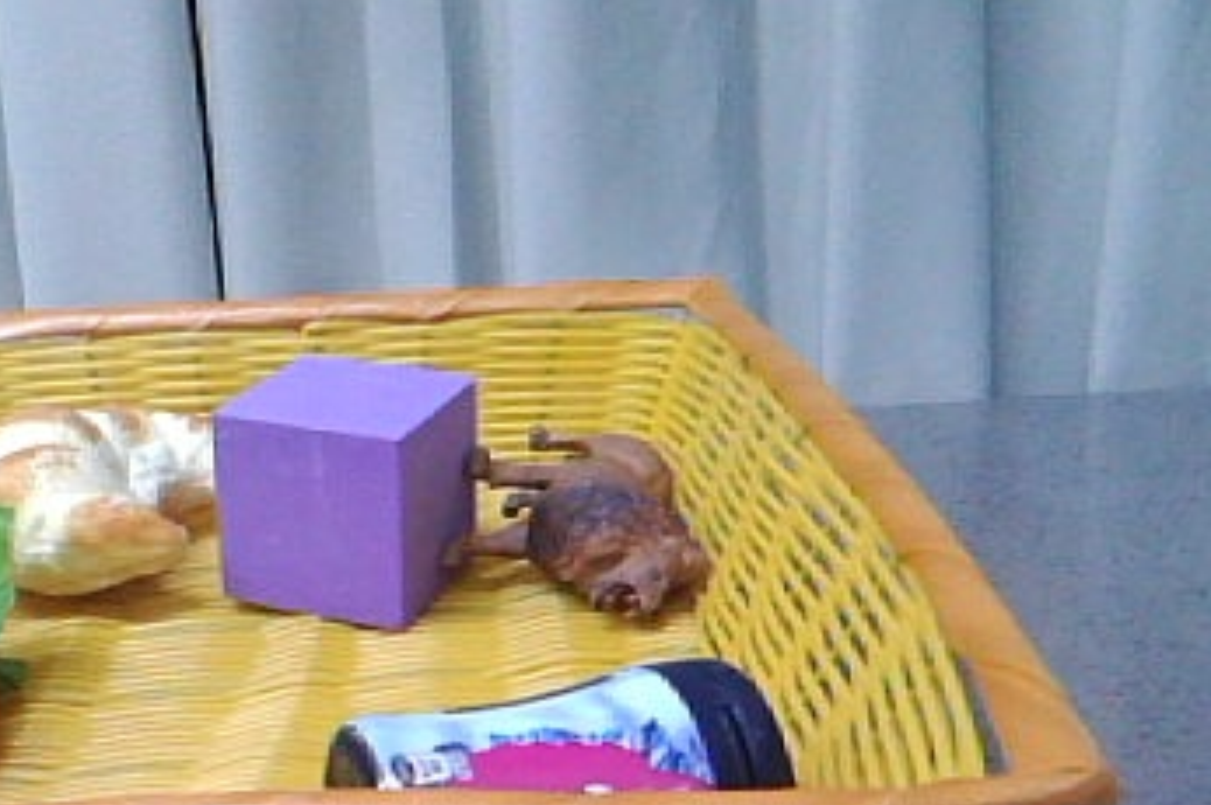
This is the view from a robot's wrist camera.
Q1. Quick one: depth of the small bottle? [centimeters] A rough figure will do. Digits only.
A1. 31

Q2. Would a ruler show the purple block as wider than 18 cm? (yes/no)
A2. No.

